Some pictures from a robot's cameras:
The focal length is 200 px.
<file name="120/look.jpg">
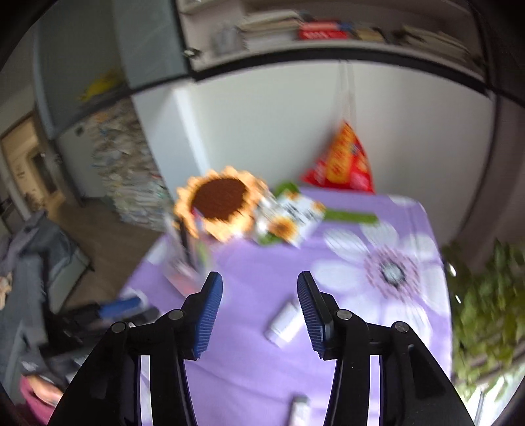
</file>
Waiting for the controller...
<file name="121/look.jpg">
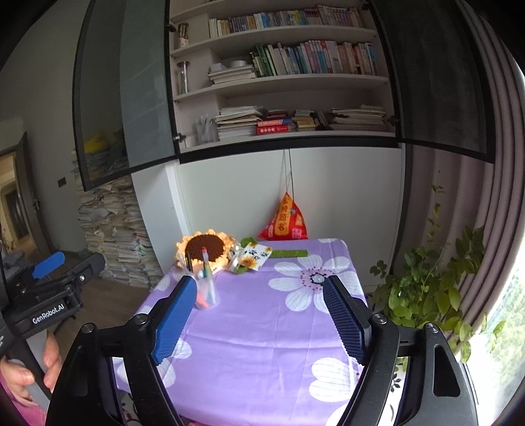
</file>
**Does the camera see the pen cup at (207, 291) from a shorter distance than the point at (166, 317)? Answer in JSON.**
{"answer": false}

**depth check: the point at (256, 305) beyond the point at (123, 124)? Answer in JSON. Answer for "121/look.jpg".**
{"answer": false}

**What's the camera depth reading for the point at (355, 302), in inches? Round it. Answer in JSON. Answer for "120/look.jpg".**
{"answer_in": 10}

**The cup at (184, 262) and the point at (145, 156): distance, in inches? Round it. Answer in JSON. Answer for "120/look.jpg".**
{"answer_in": 35}

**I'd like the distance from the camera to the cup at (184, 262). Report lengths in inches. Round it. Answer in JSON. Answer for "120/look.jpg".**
{"answer_in": 10}

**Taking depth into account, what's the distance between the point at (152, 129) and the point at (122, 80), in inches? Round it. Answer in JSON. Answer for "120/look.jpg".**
{"answer_in": 30}

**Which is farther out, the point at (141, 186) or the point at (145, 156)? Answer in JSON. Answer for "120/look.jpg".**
{"answer": "point at (141, 186)"}

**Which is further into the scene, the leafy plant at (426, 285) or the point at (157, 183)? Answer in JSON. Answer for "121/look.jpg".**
{"answer": "point at (157, 183)"}

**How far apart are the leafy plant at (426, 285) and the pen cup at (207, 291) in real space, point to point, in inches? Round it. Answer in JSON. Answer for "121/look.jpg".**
{"answer_in": 25}

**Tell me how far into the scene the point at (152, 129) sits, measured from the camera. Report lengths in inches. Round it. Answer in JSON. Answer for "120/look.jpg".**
{"answer_in": 26}

